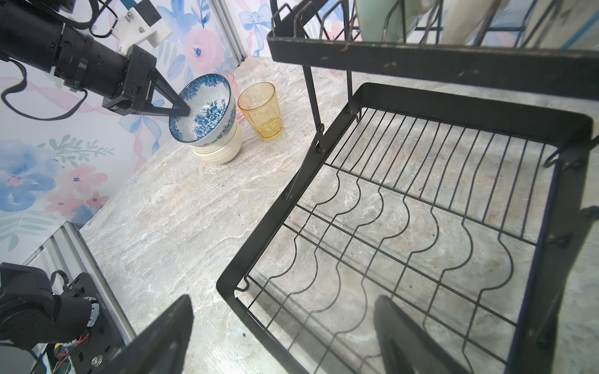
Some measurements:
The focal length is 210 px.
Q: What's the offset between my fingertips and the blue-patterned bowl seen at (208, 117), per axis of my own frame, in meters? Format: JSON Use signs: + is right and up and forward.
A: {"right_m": -0.125, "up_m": 0.025, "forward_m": 0.319}
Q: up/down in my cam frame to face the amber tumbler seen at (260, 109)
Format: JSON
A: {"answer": "up"}
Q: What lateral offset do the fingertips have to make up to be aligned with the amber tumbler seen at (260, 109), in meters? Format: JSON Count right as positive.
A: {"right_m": -0.040}
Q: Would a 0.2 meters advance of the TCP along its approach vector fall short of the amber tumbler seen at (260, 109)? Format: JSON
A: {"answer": true}
